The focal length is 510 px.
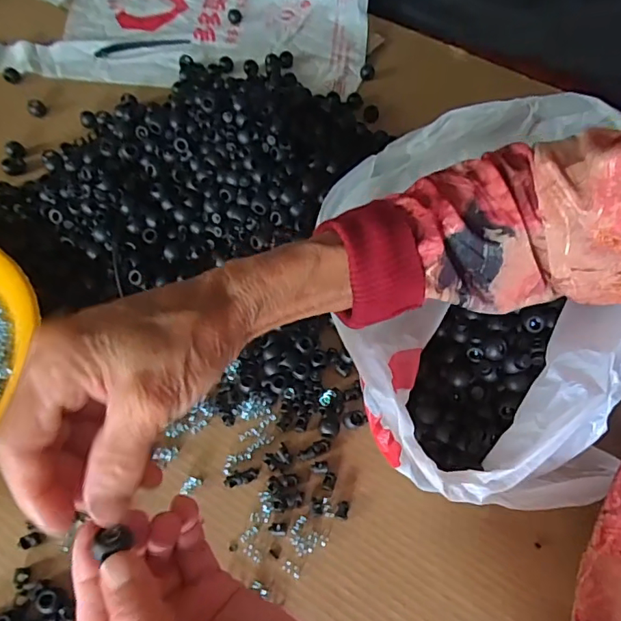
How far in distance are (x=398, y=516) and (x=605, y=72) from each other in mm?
492

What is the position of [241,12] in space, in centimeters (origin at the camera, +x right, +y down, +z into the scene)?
(-7.9, -34.8, 63.7)

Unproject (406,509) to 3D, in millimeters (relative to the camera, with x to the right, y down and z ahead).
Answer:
(66, 137, 340)

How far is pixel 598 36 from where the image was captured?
1.712 feet

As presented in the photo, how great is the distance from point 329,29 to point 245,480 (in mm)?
525

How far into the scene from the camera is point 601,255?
0.29 metres

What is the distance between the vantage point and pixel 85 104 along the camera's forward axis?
0.56 meters

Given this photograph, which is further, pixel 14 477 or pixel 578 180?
pixel 578 180

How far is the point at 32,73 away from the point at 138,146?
0.682 feet

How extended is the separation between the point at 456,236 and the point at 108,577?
0.759 ft

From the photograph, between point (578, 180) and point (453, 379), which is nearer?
point (578, 180)

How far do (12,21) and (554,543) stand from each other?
2.622ft

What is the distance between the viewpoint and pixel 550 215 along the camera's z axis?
286 mm

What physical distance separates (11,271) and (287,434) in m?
0.24

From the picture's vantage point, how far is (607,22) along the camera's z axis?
51.1 cm

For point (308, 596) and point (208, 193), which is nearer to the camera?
point (308, 596)

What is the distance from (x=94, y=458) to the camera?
0.20 m

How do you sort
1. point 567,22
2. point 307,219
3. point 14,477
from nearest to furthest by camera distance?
point 14,477 → point 307,219 → point 567,22

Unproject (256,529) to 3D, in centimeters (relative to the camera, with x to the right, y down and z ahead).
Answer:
(-3.6, 14.8, 33.4)

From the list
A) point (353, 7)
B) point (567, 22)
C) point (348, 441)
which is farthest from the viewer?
point (353, 7)

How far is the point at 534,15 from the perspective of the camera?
21.73 inches

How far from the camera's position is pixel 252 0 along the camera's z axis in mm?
651

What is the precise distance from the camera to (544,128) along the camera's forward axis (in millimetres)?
390
